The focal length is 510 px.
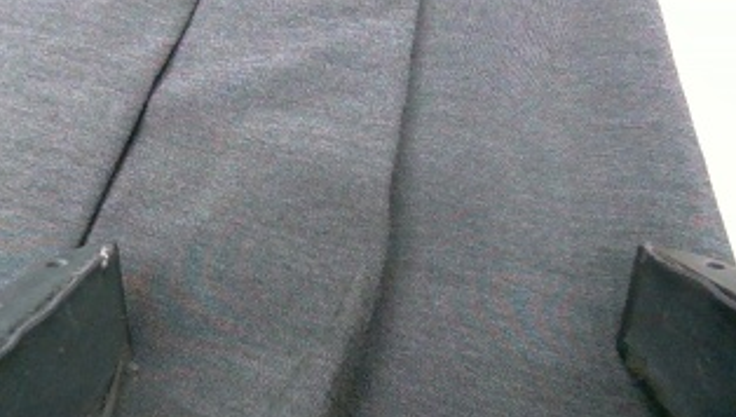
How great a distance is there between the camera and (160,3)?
13.3 cm

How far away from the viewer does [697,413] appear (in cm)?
7.5

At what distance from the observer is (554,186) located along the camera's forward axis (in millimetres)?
105

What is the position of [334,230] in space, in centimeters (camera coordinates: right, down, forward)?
(-0.7, 0.4, 9.7)

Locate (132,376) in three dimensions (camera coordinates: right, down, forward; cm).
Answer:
(-4.0, 2.9, 8.3)

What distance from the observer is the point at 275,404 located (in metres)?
0.081

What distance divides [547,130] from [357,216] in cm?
4.7

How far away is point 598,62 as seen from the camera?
122mm

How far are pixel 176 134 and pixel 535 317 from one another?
0.078 metres

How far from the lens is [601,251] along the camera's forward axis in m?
0.097

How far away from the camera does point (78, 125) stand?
105 millimetres

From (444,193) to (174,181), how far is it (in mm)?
54

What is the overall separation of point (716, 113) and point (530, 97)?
45 mm

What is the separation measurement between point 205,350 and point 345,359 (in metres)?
0.024

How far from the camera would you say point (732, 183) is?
12.2 centimetres

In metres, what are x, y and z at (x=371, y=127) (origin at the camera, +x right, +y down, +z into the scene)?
(0.001, -0.017, 0.109)

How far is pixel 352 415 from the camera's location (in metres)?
0.083

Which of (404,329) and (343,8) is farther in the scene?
(343,8)

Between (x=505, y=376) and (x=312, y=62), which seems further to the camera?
(x=312, y=62)

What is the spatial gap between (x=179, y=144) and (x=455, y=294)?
6.2 cm
